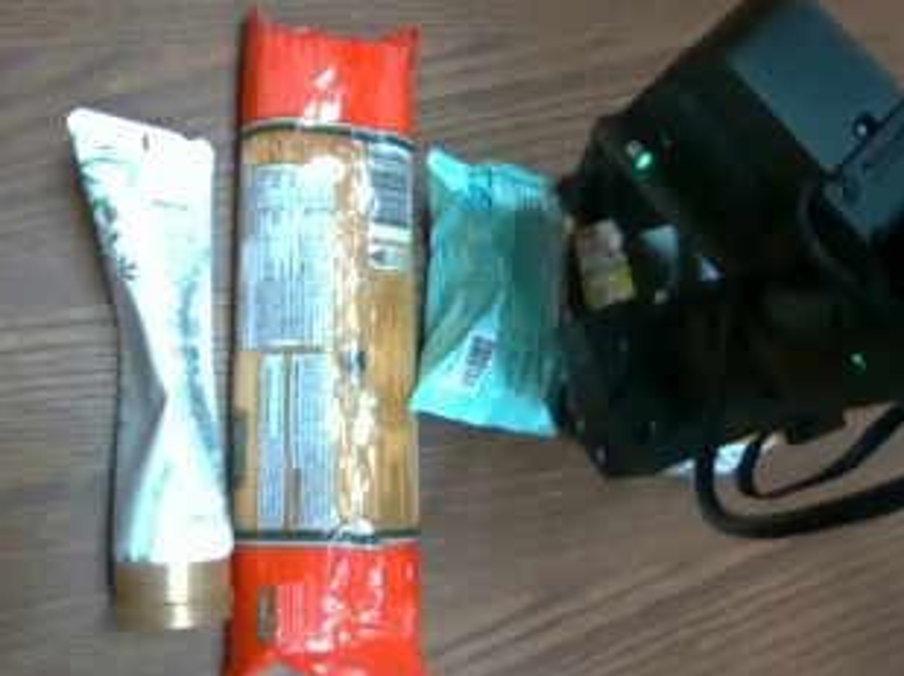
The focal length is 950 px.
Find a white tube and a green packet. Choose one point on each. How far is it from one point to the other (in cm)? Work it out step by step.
White tube: at (147, 171), depth ≈ 39.9 cm
Green packet: at (492, 299), depth ≈ 44.3 cm
Gap in the image plane ≈ 15.8 cm
Depth gap = 44.3 - 39.9 = 4.4 cm
Distance = √(gap in the image plane² + depth gap²) = √(15.8² + 4.4²) = 16.4 cm
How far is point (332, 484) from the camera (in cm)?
40.3
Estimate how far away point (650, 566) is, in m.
0.486
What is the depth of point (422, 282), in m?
0.465
